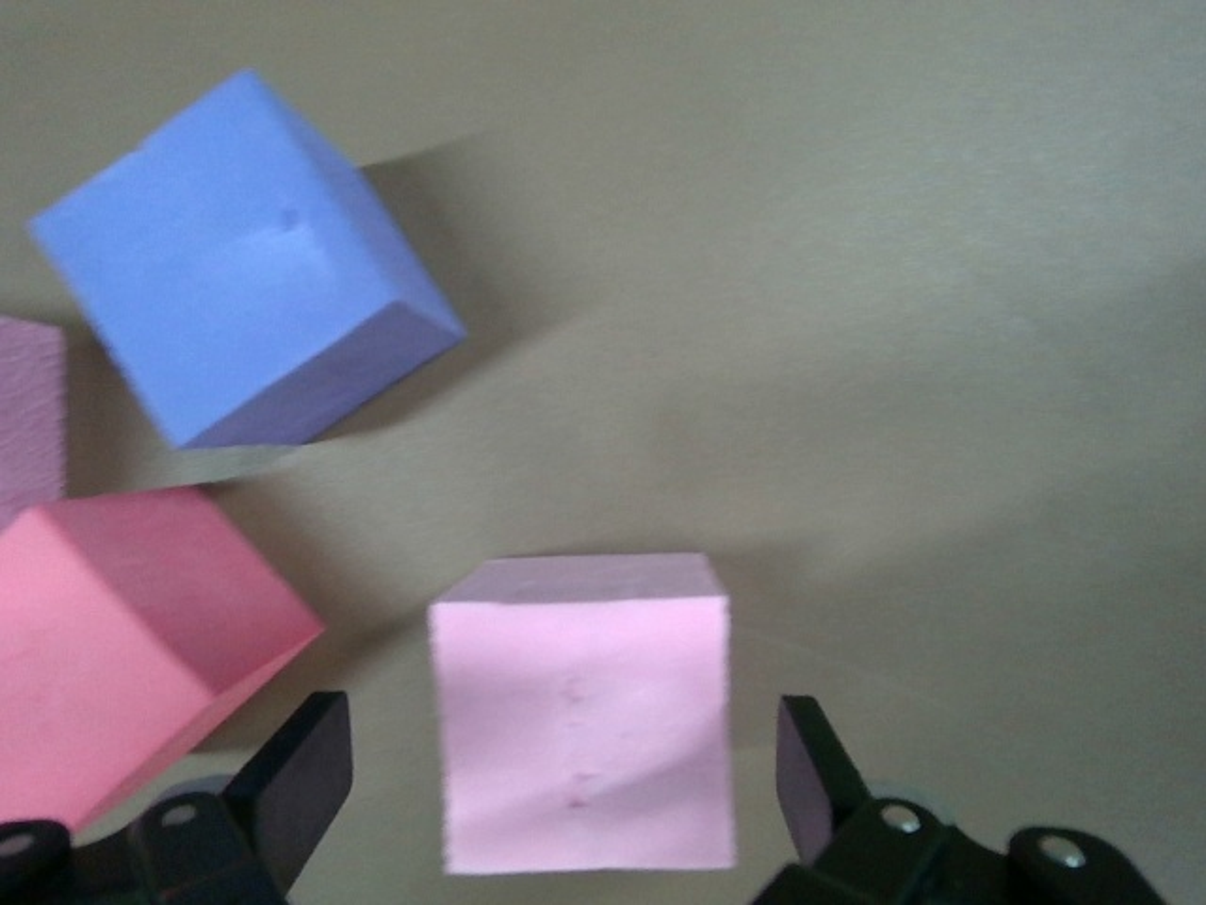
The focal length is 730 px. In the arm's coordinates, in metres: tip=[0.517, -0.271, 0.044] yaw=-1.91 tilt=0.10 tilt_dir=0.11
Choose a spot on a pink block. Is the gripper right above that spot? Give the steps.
Pink block: at (579, 713)
Where the gripper would land: (563, 736)
Offset right in the picture ≈ 0.004 m
Offset up in the picture ≈ 0.009 m
Picture right, in the arm's axes = (cos(yaw), sin(yaw)) = (cos(-1.91), sin(-1.91)) = (-0.333, -0.943)
Picture up, in the arm's axes = (-sin(yaw), cos(yaw)) = (0.943, -0.333)
Move = offset right · picture right + offset up · picture up = 0.004 · (-0.333, -0.943) + 0.009 · (0.943, -0.333) = (0.007, -0.007) m
New position = tip + move = (0.517, -0.271) + (0.007, -0.007) = (0.524, -0.278) m
Distance to move = √(0.007² + (-0.007)²) = 0.010 m
Lined up (within 0.02 m)? 0.010 < 0.02, so yes
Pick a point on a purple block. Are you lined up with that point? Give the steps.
Purple block: at (236, 264)
Where the gripper would land: (563, 736)
Offset right in the picture ≈ -0.067 m
Offset up in the picture ≈ 0.106 m
Picture right, in the arm's axes = (cos(yaw), sin(yaw)) = (cos(-1.91), sin(-1.91)) = (-0.333, -0.943)
Picture up, in the arm's axes = (-sin(yaw), cos(yaw)) = (0.943, -0.333)
Move = offset right · picture right + offset up · picture up = -0.067 · (-0.333, -0.943) + 0.106 · (0.943, -0.333) = (0.122, 0.028) m
New position = tip + move = (0.517, -0.271) + (0.122, 0.028) = (0.639, -0.243) m
Distance to move = √(0.122² + 0.028²) = 0.125 m
Lined up (within 0.02 m)? 0.125 ≥ 0.02, so no
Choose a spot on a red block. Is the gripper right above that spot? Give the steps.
Red block: at (112, 640)
Where the gripper would land: (563, 736)
Offset right in the picture ≈ -0.098 m
Offset up in the picture ≈ 0.026 m
Picture right, in the arm's axes = (cos(yaw), sin(yaw)) = (cos(-1.91), sin(-1.91)) = (-0.333, -0.943)
Picture up, in the arm's axes = (-sin(yaw), cos(yaw)) = (0.943, -0.333)
Move = offset right · picture right + offset up · picture up = -0.098 · (-0.333, -0.943) + 0.026 · (0.943, -0.333) = (0.057, 0.084) m
New position = tip + move = (0.517, -0.271) + (0.057, 0.084) = (0.574, -0.187) m
Distance to move = √(0.057² + 0.084²) = 0.102 m
Lined up (within 0.02 m)? 0.102 ≥ 0.02, so no
